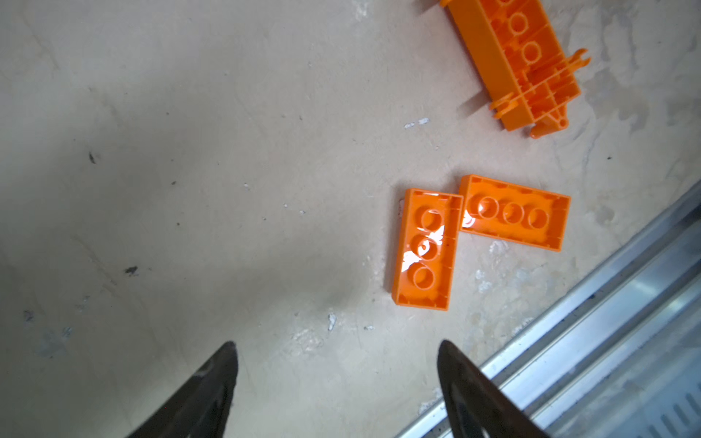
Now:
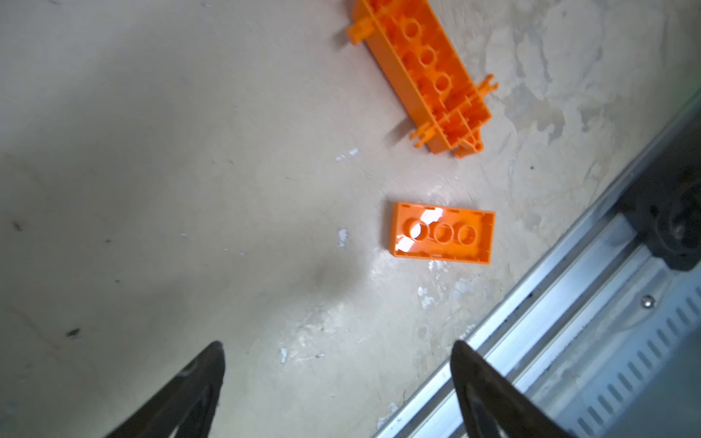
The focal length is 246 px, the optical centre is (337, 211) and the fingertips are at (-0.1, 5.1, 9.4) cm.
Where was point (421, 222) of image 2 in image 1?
[490, 199]
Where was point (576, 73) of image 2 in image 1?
[666, 62]
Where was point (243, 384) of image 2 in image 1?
[289, 346]
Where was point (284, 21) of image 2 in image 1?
out of view
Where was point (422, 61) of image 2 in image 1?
[512, 28]
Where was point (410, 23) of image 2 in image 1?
out of view
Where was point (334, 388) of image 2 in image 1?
[379, 363]
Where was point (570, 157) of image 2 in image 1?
[652, 152]
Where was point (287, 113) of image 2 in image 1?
[360, 74]
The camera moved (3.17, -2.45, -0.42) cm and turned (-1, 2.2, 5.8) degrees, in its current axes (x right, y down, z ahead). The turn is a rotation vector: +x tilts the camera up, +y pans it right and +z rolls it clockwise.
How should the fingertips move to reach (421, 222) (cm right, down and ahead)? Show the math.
Same point in image 1: (490, 199)
Lens distortion: small
With the camera's turn undone = (490, 199) rotated by (1, -2.2, -5.8) degrees = (475, 180)
Shift in x = 475 - 421 = 54 px
Pixels from centre = 475 - 337 = 138 px
Depth = (focal length × move right - pixels from centre × move ahead) / shift = (246 × 3.17 - 138 × (-0.42)) / 54 = (779.82 - (-57.96)) / 54 = 837.78 / 54 = 15.5 cm
Right of the camera = (x - centre x) × depth / focal length = (421 - 337) × 15.5 / 246 = 5.3 cm
Down from the camera = (y - centre y) × depth / focal length = (222 - 211) × 15.5 / 246 = 0.7 cm
From the fingertips = (right, down, depth) - fingertips = (5.3, 0.7, 15.5) - (-0.1, 5.1, 9.4) = (5.4, -4.4, 6.1) cm
If I closed now, would that point be between the fingertips? no
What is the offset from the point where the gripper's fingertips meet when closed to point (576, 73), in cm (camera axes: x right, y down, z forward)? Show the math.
Same point in image 1: (666, 62)
Lens distortion: small
With the camera's turn undone = (666, 62) rotated by (1, -2.2, -5.8) degrees = (629, 32)
Shift in x = 629 - 576 = 53 px
Pixels from centre = 629 - 337 = 292 px
Depth = (focal length × move right - pixels from centre × move ahead) / shift = (246 × 3.17 - 292 × (-0.42)) / 53 = (779.82 - (-122.64)) / 53 = 902.46 / 53 = 17.0 cm
Right of the camera ≈ 16.7 cm
Down from the camera ≈ -8.9 cm
From the fingertips = (right, down, depth) - fingertips = (16.7, -8.9, 17.0) - (-0.1, 5.1, 9.4) = (16.8, -14.0, 7.6) cm
If I closed now, would that point be between the fingertips? no
